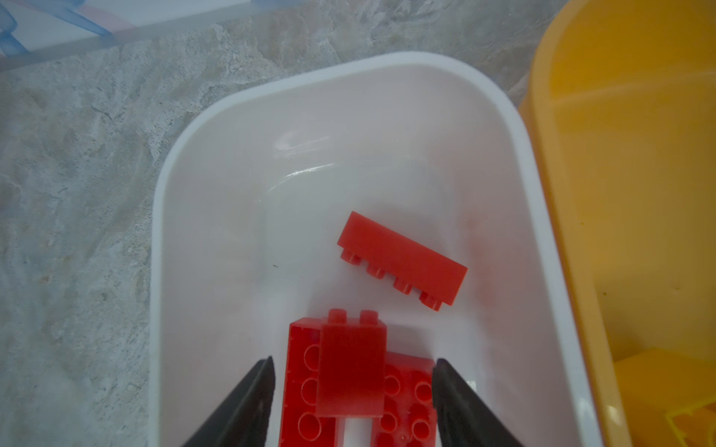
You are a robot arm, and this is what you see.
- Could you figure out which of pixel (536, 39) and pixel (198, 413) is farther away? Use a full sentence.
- Of the pair pixel (536, 39) and pixel (198, 413), the one farther out is pixel (536, 39).
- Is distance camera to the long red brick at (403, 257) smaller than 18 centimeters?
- yes
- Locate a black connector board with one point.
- There isn't a black connector board in this view.
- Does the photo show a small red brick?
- yes
